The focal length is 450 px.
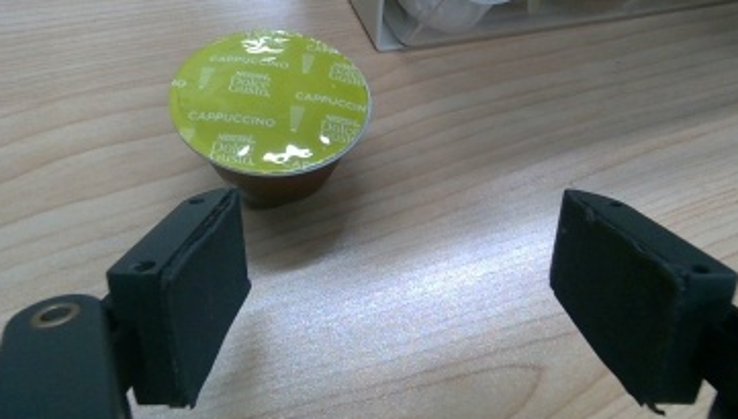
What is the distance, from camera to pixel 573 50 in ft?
0.69

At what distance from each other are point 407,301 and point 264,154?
60 mm

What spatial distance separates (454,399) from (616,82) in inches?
6.39

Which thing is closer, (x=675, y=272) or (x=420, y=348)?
(x=675, y=272)

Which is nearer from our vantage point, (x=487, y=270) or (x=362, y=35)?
(x=487, y=270)

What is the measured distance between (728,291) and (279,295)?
0.10m

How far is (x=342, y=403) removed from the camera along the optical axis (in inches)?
4.53

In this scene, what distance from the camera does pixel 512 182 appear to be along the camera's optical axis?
0.16 metres

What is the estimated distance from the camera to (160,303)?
0.222ft

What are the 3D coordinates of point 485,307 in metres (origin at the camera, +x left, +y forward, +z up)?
(-0.036, 0.134, -0.030)

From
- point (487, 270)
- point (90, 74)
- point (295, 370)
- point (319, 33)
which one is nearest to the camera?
point (295, 370)

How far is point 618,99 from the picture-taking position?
0.20 metres

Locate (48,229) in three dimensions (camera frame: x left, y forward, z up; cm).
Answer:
(9.4, 13.0, -0.6)

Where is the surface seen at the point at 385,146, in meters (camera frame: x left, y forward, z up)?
(-0.006, 0.163, 0.023)

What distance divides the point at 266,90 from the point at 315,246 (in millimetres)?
48

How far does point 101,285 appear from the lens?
12.3 centimetres

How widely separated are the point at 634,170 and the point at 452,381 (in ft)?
0.38

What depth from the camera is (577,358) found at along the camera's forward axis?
12.9cm

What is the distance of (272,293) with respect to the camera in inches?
5.05

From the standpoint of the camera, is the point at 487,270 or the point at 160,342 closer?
the point at 160,342

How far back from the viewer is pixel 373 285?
13.4cm

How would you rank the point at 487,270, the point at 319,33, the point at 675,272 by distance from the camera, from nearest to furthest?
the point at 675,272, the point at 487,270, the point at 319,33
